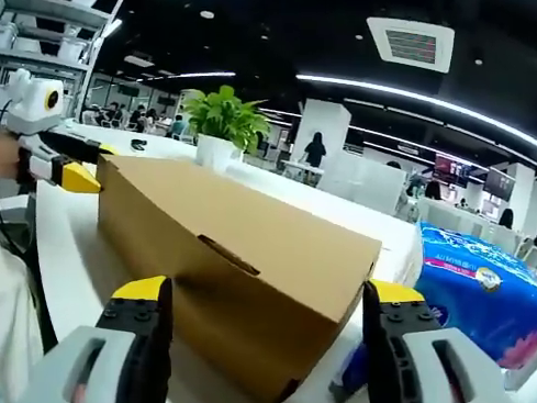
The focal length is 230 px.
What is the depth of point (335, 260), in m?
0.121
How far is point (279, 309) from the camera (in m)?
0.084
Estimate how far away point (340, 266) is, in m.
0.115
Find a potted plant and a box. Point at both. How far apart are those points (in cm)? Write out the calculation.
Potted plant: at (225, 123), depth ≈ 83.9 cm
Box: at (269, 277), depth ≈ 9.3 cm
Difference across the image ≈ 27.8 cm
Depth difference = 83.9 - 9.3 = 74.6 cm
Total distance = √(difference across the image² + depth difference²) = √(27.8² + 74.6²) = 79.6 cm
